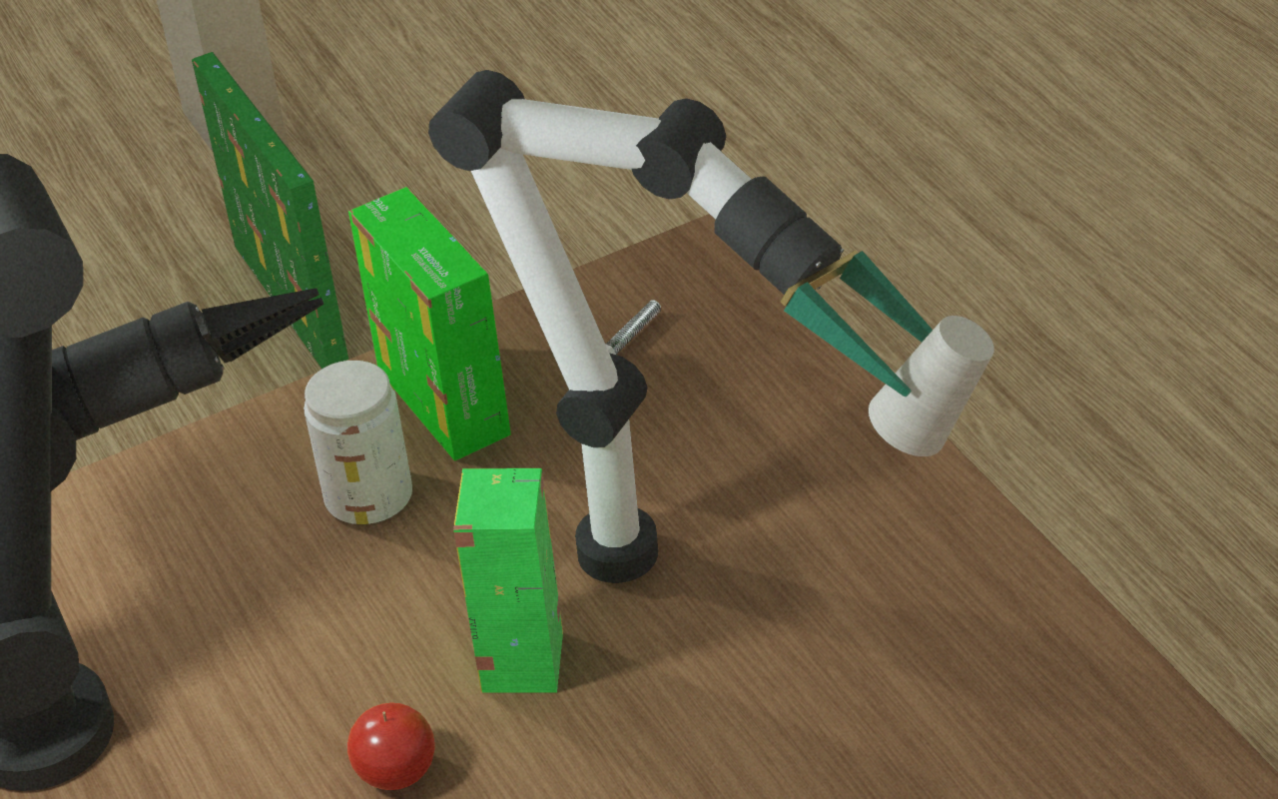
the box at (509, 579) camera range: 2.0 meters.
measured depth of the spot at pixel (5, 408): 1.9 meters.
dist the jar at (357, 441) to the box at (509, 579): 0.3 meters.
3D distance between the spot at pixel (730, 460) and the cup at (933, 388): 0.5 meters.
